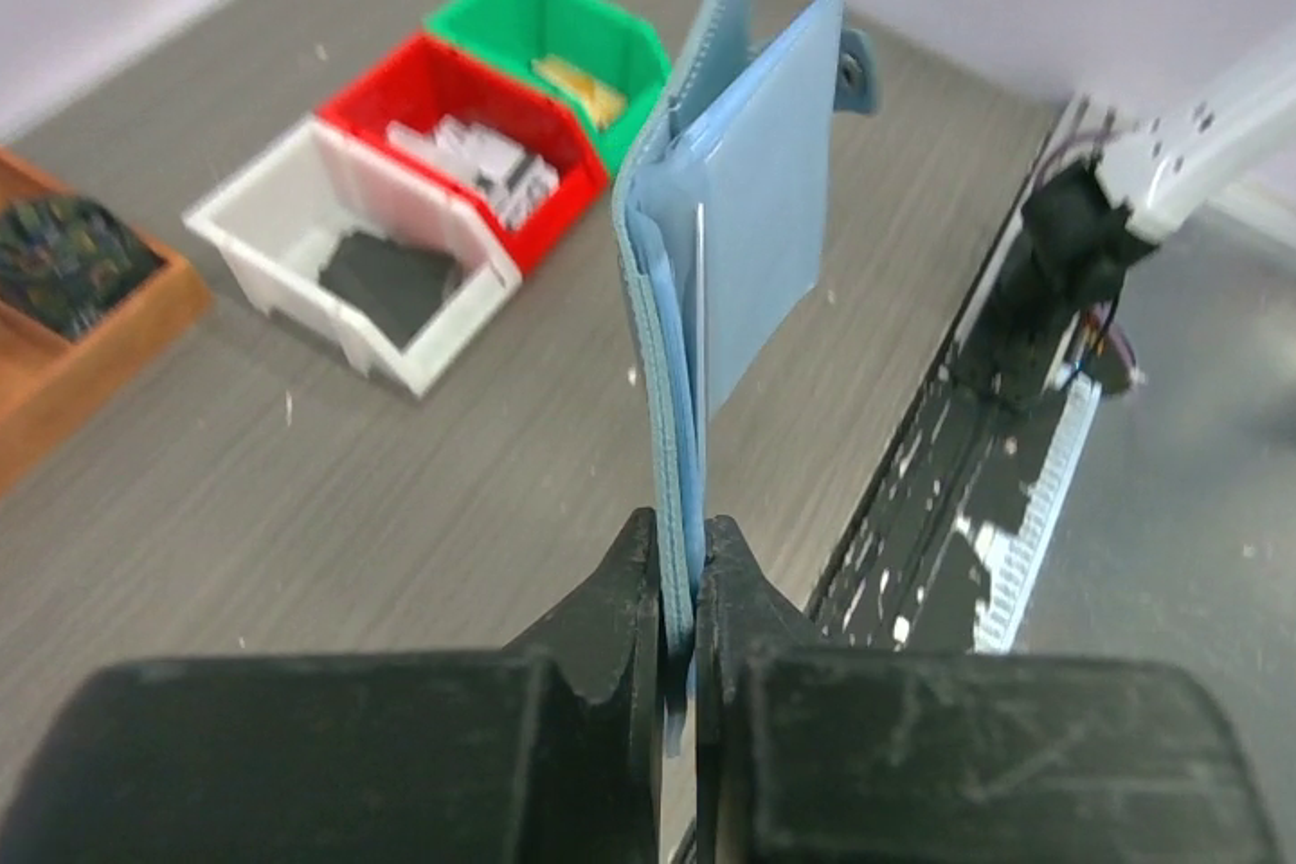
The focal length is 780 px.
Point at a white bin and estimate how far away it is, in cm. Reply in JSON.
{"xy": [315, 189], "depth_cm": 57.9}
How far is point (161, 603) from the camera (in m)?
0.467
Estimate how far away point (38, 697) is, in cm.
43.6
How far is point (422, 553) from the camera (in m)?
0.504
